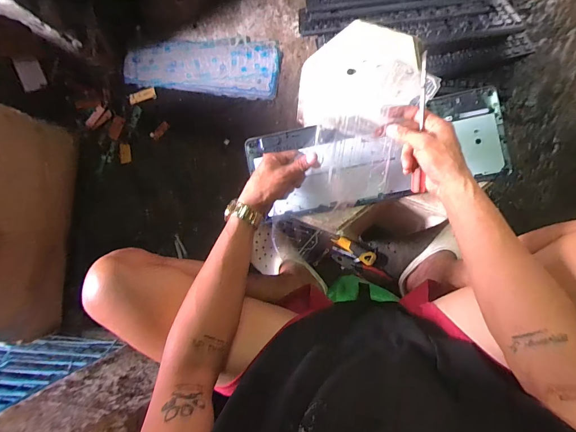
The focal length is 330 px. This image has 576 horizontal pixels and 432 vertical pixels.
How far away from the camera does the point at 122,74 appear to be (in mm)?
867

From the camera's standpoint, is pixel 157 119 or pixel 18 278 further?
pixel 157 119

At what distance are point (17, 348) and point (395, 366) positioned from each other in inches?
33.57

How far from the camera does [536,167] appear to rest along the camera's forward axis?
30.48 inches

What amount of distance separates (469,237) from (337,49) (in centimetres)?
41.5

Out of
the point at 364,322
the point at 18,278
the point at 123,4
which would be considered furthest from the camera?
the point at 123,4

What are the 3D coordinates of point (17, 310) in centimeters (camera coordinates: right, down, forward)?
(-61.4, 21.5, 75.0)

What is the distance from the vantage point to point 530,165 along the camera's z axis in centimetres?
77.5

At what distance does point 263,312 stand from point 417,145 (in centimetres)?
37.9

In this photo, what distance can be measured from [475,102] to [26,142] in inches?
34.14

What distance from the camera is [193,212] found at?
871mm

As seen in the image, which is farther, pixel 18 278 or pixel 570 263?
pixel 18 278

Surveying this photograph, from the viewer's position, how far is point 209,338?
43.3 centimetres

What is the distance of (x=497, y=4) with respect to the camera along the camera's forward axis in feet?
2.447

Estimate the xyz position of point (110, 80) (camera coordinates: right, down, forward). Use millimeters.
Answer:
(-459, -350, 852)

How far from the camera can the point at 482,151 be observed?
567 millimetres

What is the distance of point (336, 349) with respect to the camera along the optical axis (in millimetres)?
475

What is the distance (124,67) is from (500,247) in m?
0.930

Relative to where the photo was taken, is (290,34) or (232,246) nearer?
(232,246)

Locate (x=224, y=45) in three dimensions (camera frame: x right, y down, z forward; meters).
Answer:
(-0.167, -0.448, 0.866)

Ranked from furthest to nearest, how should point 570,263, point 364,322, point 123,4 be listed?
point 123,4, point 364,322, point 570,263

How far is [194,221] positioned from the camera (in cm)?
87.2

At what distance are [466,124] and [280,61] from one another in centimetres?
50.2
